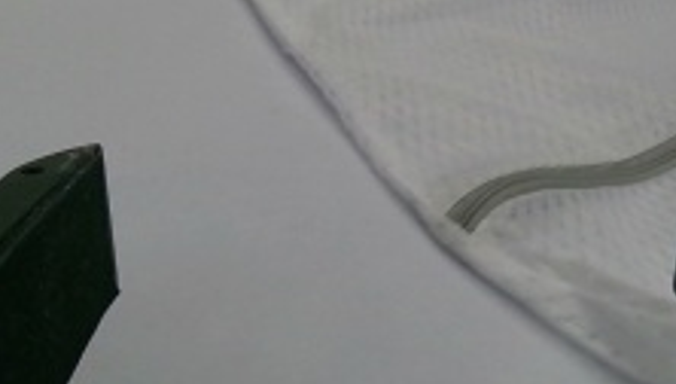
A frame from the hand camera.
Between the spot at [211, 358] and the spot at [443, 187], the greater distance from the camera belongs to the spot at [443, 187].
From the camera, the spot at [424, 96] is more distant than the spot at [561, 272] by 61 mm.
From the spot at [443, 187] to the spot at [561, 272] it is 48 mm.
The spot at [507, 318] lies at roughly 195 mm from the camera.
